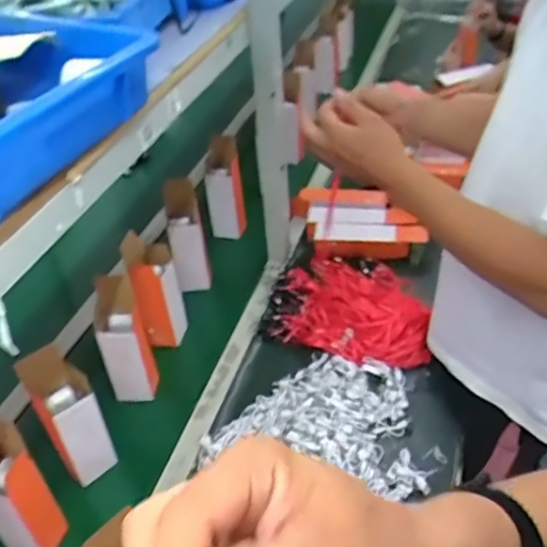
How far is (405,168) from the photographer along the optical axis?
74.4 cm

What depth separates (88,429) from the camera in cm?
86.4

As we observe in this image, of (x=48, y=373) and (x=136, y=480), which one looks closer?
(x=48, y=373)

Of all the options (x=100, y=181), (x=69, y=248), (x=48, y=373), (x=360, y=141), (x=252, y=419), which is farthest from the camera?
(x=69, y=248)

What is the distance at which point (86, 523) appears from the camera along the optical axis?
0.954 metres

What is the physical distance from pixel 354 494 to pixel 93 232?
1.666 m

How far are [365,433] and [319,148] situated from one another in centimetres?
46.2

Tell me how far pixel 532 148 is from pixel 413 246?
0.442m

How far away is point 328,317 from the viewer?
1.178m

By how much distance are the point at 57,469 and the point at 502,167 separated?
895 mm

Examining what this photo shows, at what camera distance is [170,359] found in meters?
1.144

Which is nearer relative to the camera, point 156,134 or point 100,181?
point 100,181

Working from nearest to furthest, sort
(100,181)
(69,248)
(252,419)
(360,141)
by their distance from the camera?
(100,181) → (360,141) → (252,419) → (69,248)

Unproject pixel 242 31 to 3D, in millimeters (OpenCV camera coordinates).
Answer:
(-55, -421, 999)

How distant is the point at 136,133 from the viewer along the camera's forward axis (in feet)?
2.312

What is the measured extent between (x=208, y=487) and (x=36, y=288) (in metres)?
1.737

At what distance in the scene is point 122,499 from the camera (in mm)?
991

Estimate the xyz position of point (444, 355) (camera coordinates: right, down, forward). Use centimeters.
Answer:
(27.6, 13.3, 92.9)

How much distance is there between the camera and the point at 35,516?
0.772 meters

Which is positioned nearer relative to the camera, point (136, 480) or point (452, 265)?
point (452, 265)

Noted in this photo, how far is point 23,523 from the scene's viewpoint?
0.763 m

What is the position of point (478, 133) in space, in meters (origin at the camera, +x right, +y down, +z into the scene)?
(0.374, -0.254, 1.045)

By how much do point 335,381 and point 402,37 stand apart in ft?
6.678
